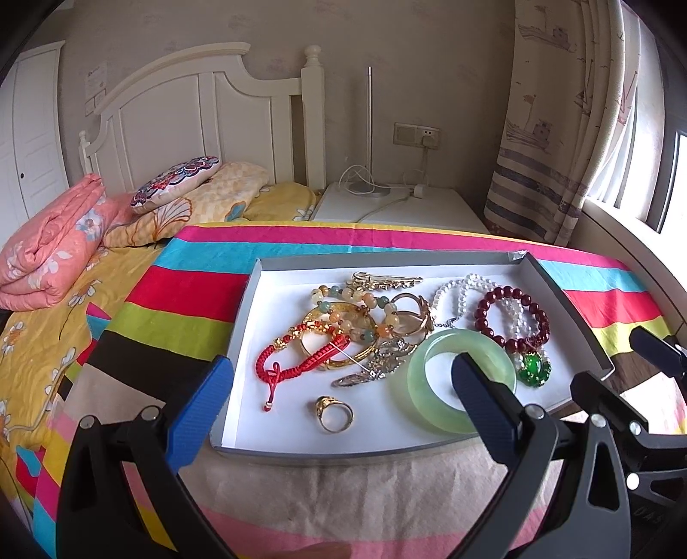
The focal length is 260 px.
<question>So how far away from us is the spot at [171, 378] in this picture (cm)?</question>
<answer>The estimated depth of the spot at [171, 378] from the camera is 16.5 cm.</answer>
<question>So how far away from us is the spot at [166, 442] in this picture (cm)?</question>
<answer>The estimated depth of the spot at [166, 442] from the camera is 5.5 cm.</answer>
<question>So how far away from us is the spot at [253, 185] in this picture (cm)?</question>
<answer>The estimated depth of the spot at [253, 185] from the camera is 86.6 cm.</answer>
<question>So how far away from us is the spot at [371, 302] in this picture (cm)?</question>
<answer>The estimated depth of the spot at [371, 302] from the camera is 21.1 cm.</answer>
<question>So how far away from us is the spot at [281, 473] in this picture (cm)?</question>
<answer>The estimated depth of the spot at [281, 473] from the camera is 12.0 cm.</answer>
